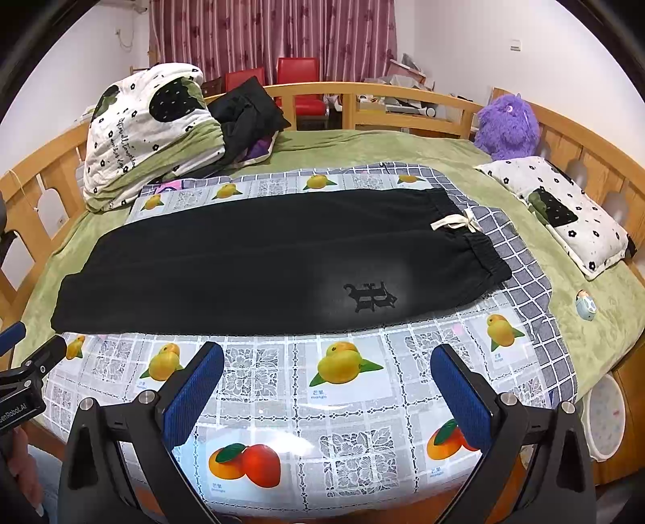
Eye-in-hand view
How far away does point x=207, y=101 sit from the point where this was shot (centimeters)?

80.0

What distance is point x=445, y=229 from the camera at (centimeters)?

45.4

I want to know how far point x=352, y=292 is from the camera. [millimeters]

356

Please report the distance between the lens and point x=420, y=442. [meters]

0.219

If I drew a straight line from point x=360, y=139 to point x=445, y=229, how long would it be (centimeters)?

67.8

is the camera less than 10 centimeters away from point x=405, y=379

No

